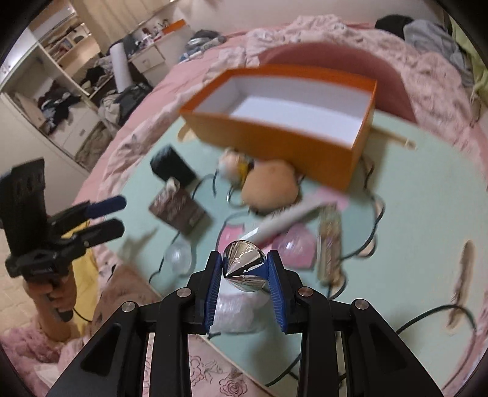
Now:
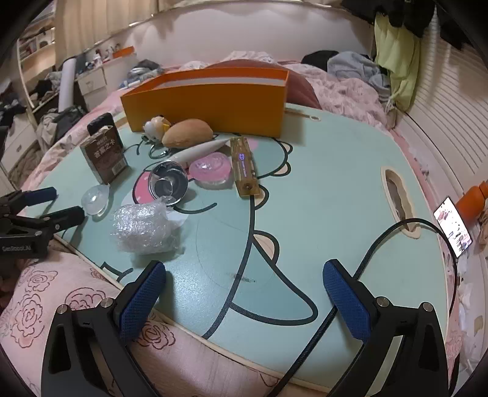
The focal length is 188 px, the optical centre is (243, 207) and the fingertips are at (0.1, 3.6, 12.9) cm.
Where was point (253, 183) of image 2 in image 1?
[336, 271]
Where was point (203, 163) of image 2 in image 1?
[287, 242]
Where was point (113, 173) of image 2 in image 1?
[190, 225]
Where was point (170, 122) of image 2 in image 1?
[247, 157]
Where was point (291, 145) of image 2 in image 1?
[383, 203]
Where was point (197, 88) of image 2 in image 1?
[276, 131]
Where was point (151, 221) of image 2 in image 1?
[238, 316]
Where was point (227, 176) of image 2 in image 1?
[311, 262]
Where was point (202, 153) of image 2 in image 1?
[285, 226]
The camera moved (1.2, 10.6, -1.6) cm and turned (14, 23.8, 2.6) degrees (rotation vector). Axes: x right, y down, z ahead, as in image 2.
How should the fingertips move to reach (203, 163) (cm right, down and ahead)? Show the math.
Same point in image 1: (287, 242)
Lens distortion: small
With the camera's turn undone = (287, 242) rotated by (-14, -23.8, -2.6) degrees = (210, 292)
Shift in y = 292 − 163 = 129 px
Pixels from centre = 292 − 207 = 85 px
Depth = (focal length × move down − pixels from centre × move ahead) ÷ shift = (188 × 10.6 − 85 × (-1.6)) ÷ 129 = (1992.8 − (-136)) ÷ 129 = 2128.8 ÷ 129 = 16.5 cm
Right of the camera ≈ -3.6 cm
Down from the camera ≈ -4.0 cm
Offset = (right, down, depth) − fingertips = (-3.6, -4.0, 16.5) − (0.1, 3.6, 12.9) = (-3.7, -7.6, 3.6) cm
Between the fingers? no
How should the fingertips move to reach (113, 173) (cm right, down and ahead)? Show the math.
Same point in image 1: (190, 225)
Lens distortion: noticeable, but triangulation still works here
With the camera's turn undone = (190, 225) rotated by (-14, -23.8, -2.6) degrees = (82, 291)
Shift in y = 291 − 173 = 118 px
Pixels from centre = 291 − 207 = 84 px
Depth = (focal length × move down − pixels from centre × move ahead) ÷ shift = (188 × 10.6 − 84 × (-1.6)) ÷ 118 = (1992.8 − (-134.4)) ÷ 118 = 2127.2 ÷ 118 = 18.0 cm
Right of the camera ≈ -15.3 cm
Down from the camera ≈ -4.0 cm
Offset = (right, down, depth) − fingertips = (-15.3, -4.0, 18.0) − (0.1, 3.6, 12.9) = (-15.4, -7.6, 5.1) cm
Between the fingers? no
